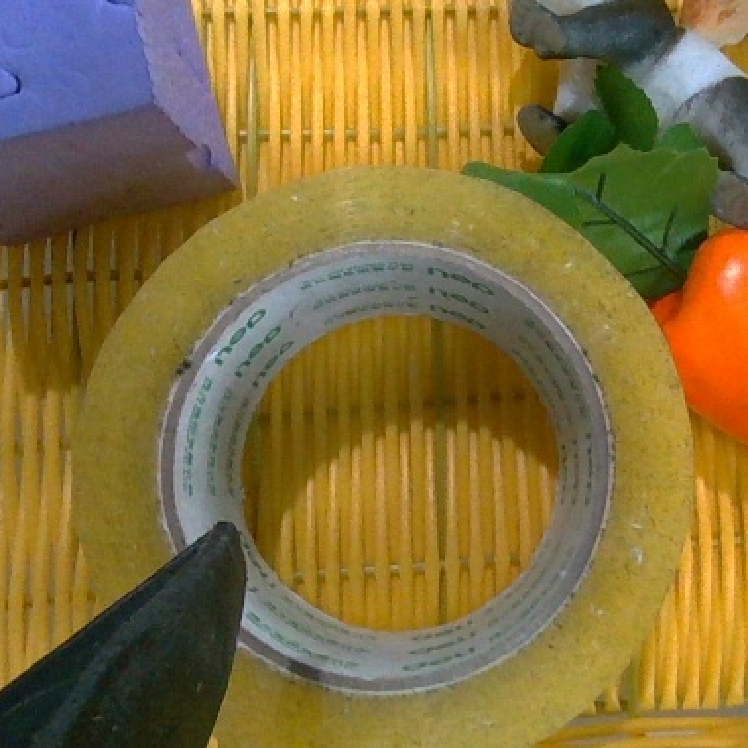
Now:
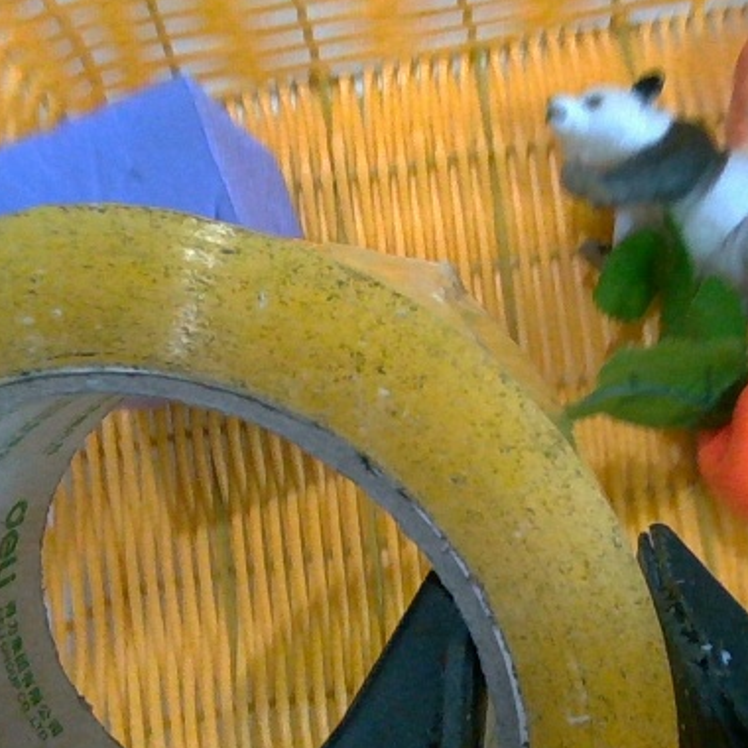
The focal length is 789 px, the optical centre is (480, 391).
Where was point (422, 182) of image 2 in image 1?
[349, 31]
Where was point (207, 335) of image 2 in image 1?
out of view
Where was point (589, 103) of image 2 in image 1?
out of view
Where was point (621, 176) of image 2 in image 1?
[575, 22]
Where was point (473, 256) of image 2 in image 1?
[397, 121]
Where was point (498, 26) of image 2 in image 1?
out of view
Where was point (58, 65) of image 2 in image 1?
out of view
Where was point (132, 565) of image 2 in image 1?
out of view
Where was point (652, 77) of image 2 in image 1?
out of view
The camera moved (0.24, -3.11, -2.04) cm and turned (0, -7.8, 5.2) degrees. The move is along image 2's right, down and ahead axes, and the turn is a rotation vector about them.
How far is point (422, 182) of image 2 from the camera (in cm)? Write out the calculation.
Same point in image 1: (349, 31)
Lens distortion: small
With the camera's turn undone = (349, 31) rotated by (0, 7.8, -5.2) degrees = (426, 45)
Parallax in y = 45 - 182 = -137 px
Pixels from centre = 45 - 391 = -346 px
Depth = (focal length * move down - pixels from centre * move ahead) / parallax = (789 * (-3.11) - (-346) * (-2.04)) / (-137) = (-2453.79 - 705.84) / (-137) = -3159.63 / (-137) = 23.1 cm
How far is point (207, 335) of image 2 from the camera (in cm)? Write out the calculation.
Same point in image 1: out of view, so can't triangulate
Depth ≈ 6.8 cm
